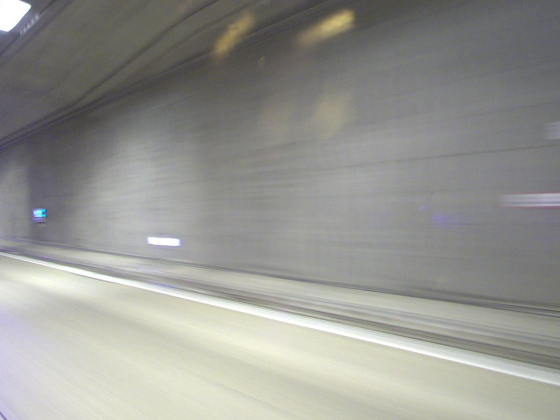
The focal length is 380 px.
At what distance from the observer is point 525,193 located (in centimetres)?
497

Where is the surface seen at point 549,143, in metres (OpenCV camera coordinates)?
(3.25, -0.78, 4.79)

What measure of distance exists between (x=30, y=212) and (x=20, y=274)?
8.49 metres

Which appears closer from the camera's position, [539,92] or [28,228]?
[539,92]

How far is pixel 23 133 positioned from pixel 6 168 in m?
4.42

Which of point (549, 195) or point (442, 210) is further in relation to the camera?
point (442, 210)

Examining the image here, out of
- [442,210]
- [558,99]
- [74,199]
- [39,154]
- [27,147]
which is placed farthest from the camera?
[27,147]

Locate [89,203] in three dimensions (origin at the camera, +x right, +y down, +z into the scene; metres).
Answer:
(-6.50, -0.23, 12.47)

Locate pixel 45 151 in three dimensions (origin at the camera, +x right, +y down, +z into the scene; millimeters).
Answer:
(-9668, -2358, 14894)

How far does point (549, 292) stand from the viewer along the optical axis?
188 inches

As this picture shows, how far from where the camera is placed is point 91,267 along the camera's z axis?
10.2 meters

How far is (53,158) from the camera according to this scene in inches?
564

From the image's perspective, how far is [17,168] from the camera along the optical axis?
56.8ft

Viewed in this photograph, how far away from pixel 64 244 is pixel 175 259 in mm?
7081

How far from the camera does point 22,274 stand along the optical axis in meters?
9.40

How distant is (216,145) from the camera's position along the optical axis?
27.5ft

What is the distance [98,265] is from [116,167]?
294 cm

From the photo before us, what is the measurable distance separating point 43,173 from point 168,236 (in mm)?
9046

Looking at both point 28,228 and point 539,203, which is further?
point 28,228

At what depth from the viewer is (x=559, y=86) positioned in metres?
4.69

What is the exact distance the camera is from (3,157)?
740 inches

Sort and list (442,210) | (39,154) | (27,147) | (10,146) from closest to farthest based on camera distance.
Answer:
(442,210) < (39,154) < (27,147) < (10,146)

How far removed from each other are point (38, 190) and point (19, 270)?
6.58 metres
